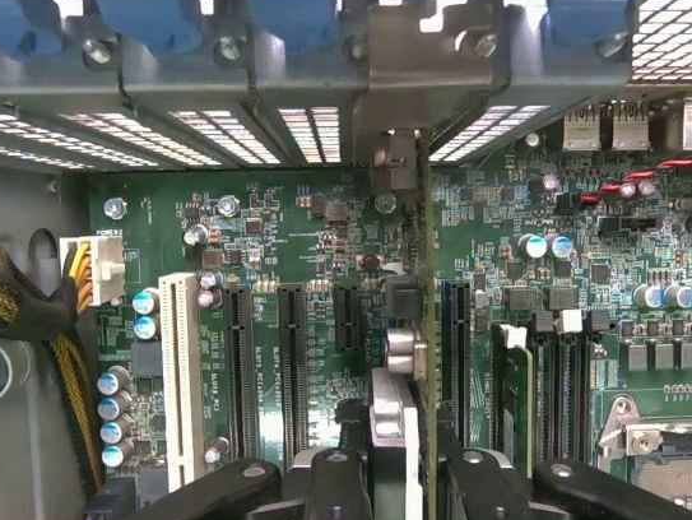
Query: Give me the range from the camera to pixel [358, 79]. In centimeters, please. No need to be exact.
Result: 8 centimeters
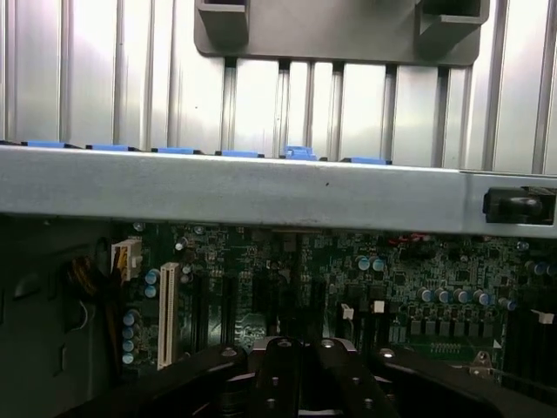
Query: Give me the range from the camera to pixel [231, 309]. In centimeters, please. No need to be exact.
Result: 24 centimeters
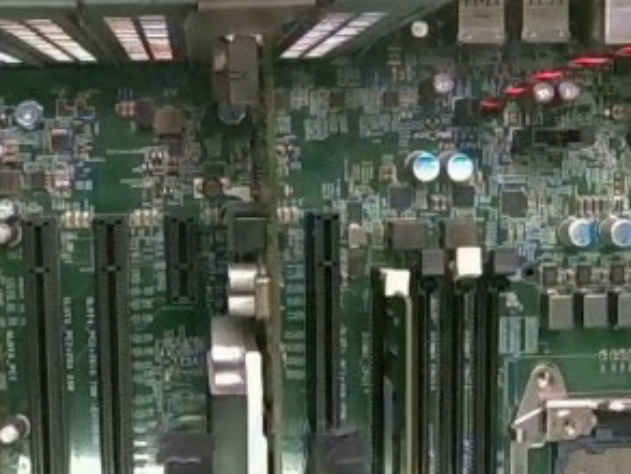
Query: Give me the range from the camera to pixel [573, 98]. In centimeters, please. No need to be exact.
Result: 26 centimeters
